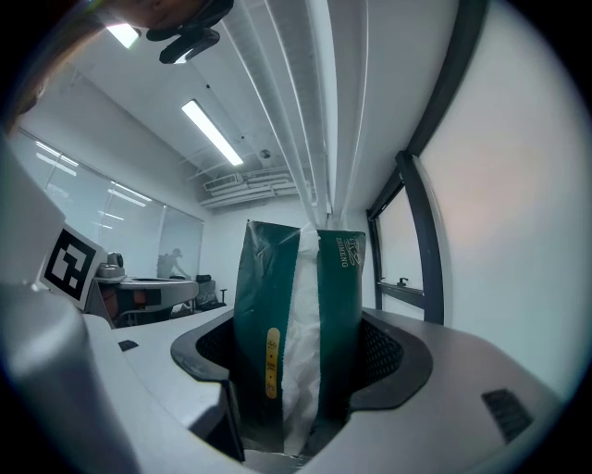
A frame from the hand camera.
Query: Is the point at (376, 191) more remote from the camera than the point at (416, 271)? Answer yes or no.
Result: Yes.
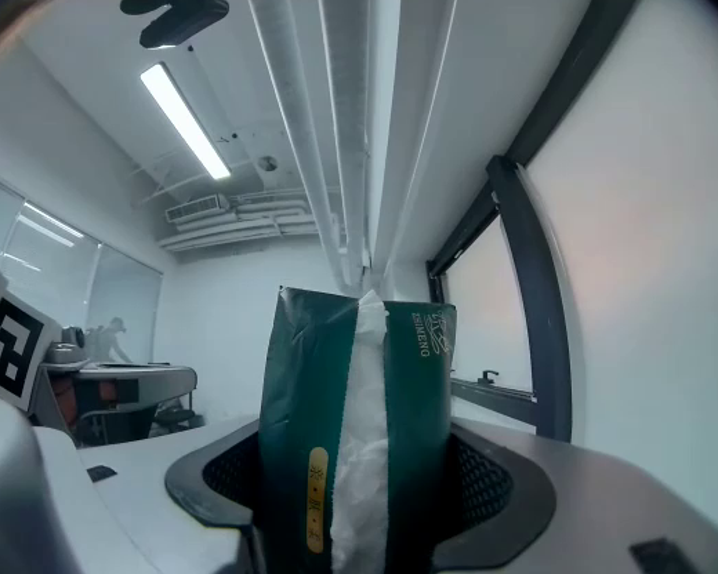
Query: Is the point at (265, 247) more remote from the camera than the point at (236, 366)? Answer yes or no.
Result: Yes.
